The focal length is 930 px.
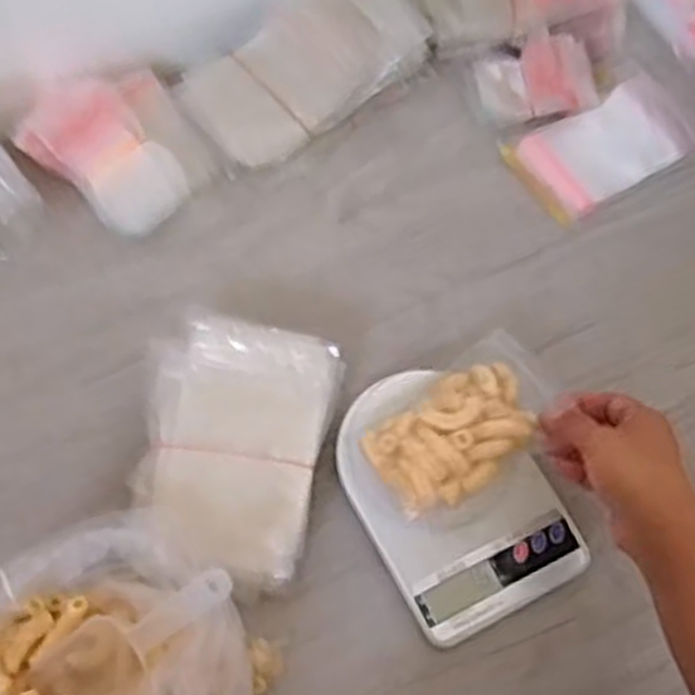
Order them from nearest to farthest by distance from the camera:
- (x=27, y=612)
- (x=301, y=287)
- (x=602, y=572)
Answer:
(x=27, y=612), (x=602, y=572), (x=301, y=287)

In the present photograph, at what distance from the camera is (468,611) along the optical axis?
0.650m

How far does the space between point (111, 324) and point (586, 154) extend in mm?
420

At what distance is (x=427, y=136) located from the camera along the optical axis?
0.822 m

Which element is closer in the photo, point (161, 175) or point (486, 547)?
point (486, 547)

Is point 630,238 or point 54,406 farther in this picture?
point 630,238

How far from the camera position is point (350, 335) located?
734 millimetres

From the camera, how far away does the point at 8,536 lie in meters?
0.661

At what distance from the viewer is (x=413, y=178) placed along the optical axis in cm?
80.6

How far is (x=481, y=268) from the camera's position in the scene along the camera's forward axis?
773 millimetres

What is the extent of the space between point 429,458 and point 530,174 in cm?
29.0

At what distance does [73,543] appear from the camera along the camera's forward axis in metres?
0.587

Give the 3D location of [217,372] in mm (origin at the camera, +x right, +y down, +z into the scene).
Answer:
(-94, 18, 665)

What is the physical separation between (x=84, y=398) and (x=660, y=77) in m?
0.565

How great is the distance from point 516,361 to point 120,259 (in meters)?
0.327

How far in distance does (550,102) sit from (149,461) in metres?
0.447

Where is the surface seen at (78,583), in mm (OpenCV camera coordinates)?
(-179, 157, 605)

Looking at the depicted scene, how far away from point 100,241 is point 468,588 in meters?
0.399

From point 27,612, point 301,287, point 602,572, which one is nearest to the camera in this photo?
point 27,612

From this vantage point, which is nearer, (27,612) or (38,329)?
(27,612)

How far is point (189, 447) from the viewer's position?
25.35 inches

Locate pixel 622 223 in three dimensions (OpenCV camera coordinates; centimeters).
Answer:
(22.3, -10.2, 78.2)

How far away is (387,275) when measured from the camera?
764mm
